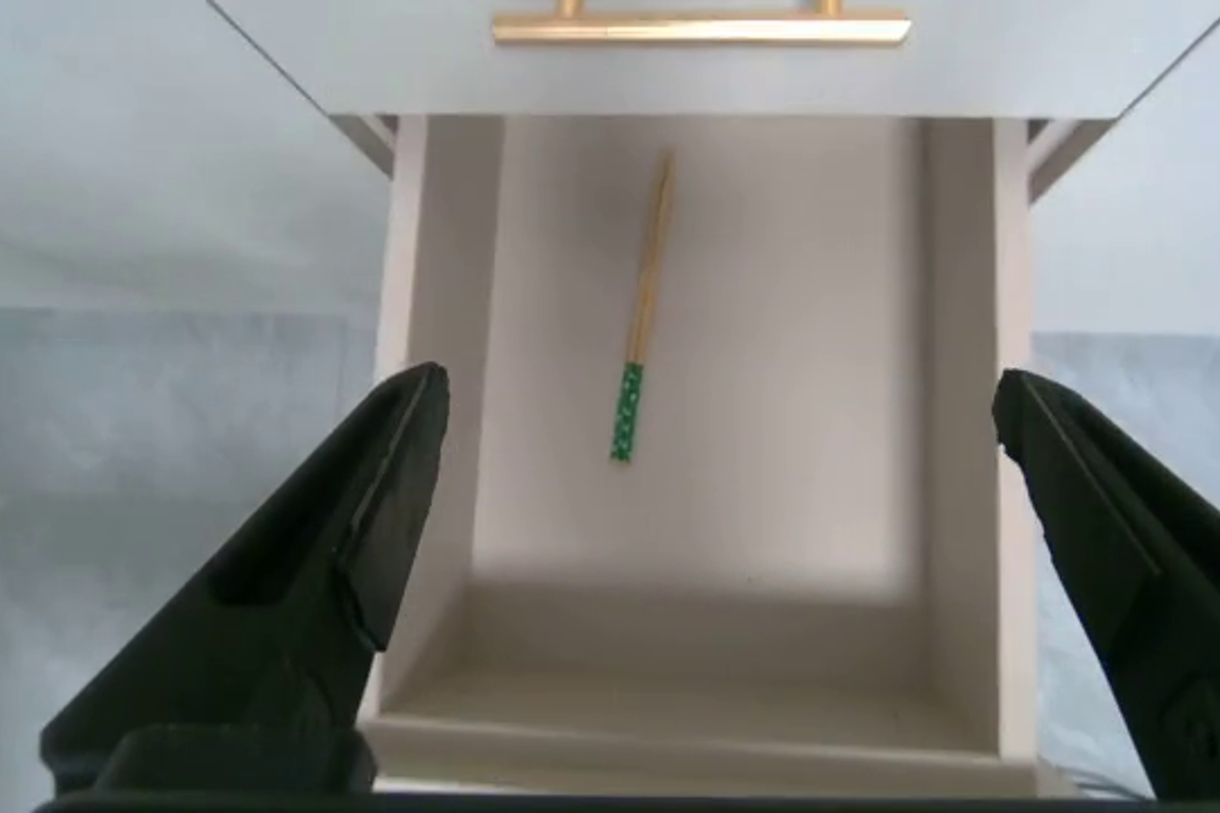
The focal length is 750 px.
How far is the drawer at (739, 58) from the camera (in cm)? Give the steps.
Physical size ≈ 35.1 cm
Endpoints: (274, 58), (1175, 58)
Size in pixels = 1175 − 274 = 901 px
Distance = focal length × physical size / size in pixels = 750 × 35.1 / 901 = 29.2 cm
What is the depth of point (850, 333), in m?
0.547
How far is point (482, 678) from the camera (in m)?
0.492
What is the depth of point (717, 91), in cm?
31.7
